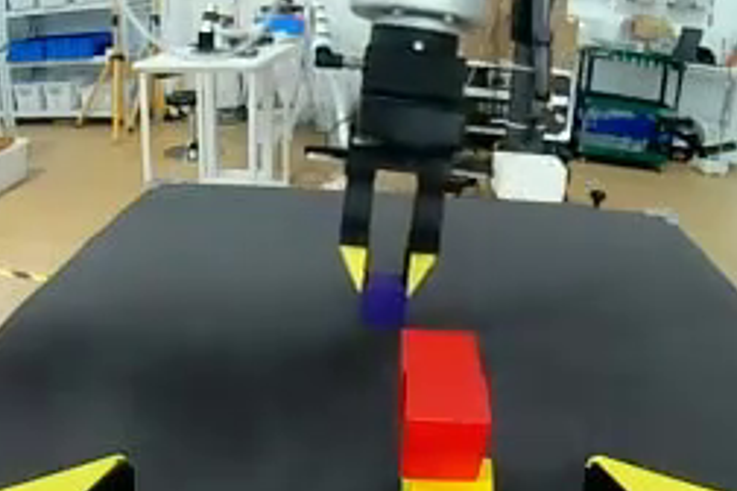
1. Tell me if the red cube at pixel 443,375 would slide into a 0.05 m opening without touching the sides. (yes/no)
yes
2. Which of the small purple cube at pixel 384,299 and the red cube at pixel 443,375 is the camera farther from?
the small purple cube
